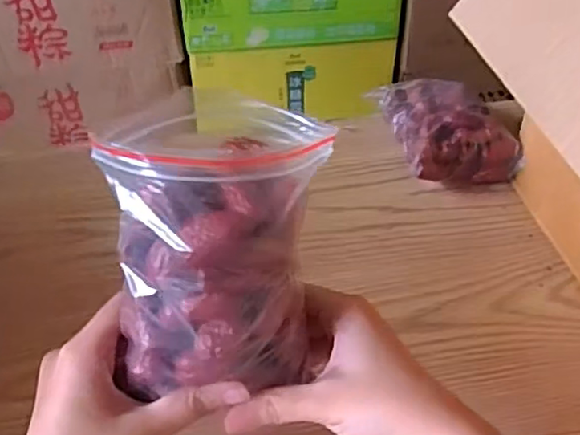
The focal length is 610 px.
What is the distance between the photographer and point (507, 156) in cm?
57.5

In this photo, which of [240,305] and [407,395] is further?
[407,395]

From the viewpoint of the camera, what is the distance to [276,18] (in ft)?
3.645

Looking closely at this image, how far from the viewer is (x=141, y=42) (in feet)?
3.602

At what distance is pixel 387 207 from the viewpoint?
0.582 m

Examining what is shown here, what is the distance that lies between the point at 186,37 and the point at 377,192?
2.164 feet

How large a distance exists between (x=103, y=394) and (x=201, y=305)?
0.078 m

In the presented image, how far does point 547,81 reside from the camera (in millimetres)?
375

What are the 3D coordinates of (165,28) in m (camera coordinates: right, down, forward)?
(-0.222, -0.339, 1.096)

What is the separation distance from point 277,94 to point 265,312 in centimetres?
95.2

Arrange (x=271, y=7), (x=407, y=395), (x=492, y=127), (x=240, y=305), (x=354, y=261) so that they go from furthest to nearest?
1. (x=271, y=7)
2. (x=492, y=127)
3. (x=354, y=261)
4. (x=407, y=395)
5. (x=240, y=305)

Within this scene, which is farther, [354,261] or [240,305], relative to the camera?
[354,261]

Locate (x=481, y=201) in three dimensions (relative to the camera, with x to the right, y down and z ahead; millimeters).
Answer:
(188, -15, 585)

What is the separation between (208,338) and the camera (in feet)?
0.930

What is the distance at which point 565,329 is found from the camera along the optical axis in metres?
0.463

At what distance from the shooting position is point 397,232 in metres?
0.553

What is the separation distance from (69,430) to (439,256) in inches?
13.38

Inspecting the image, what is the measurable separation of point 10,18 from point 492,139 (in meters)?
0.847

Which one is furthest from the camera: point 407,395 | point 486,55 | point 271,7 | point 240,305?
point 271,7

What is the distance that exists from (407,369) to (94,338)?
162 millimetres

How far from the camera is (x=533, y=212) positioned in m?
0.565

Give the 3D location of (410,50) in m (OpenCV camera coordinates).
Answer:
(0.237, -0.329, 1.183)

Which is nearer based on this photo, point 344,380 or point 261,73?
point 344,380
